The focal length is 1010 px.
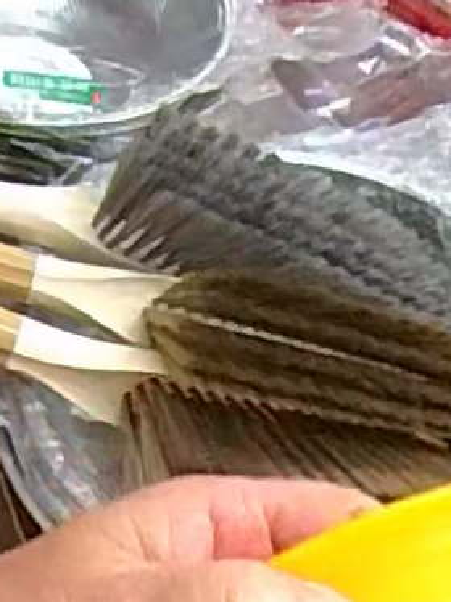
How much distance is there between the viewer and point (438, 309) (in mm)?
559

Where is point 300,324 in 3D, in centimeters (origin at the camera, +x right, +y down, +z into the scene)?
(3.4, 1.1, 46.7)

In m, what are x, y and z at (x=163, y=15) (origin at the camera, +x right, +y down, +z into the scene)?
(-0.043, -0.196, 0.693)

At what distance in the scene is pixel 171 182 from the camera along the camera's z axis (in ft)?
1.514

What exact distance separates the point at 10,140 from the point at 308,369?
0.205 meters

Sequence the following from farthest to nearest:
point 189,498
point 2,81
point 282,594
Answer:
point 2,81 → point 189,498 → point 282,594

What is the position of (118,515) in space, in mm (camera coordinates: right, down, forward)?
(-26, 52, 242)

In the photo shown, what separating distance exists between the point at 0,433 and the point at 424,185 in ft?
0.947

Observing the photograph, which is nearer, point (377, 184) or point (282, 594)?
point (282, 594)

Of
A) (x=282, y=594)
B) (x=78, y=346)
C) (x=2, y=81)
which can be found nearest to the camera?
(x=282, y=594)

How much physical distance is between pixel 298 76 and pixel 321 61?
23 mm

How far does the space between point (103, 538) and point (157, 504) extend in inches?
0.63

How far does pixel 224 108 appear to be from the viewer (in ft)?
1.943

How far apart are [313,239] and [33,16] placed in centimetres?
31.5

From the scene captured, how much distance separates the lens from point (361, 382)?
48.1 cm

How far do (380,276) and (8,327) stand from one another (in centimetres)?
19.9

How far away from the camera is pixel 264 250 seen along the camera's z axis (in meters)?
0.478

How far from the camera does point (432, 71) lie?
31.72 inches

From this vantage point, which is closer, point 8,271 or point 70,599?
point 70,599

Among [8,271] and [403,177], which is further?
[403,177]

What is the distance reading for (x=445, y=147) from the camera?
615mm

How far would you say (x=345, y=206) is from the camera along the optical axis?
0.542 meters

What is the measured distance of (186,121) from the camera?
19.19 inches
